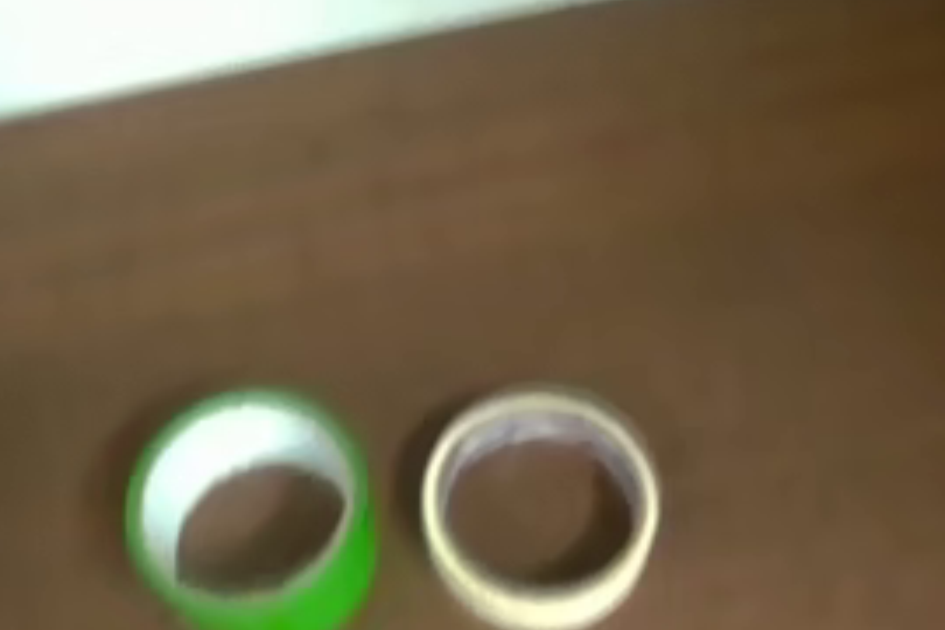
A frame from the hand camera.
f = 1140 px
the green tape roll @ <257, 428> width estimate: 3.9 in
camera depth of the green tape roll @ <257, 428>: 17.8 in
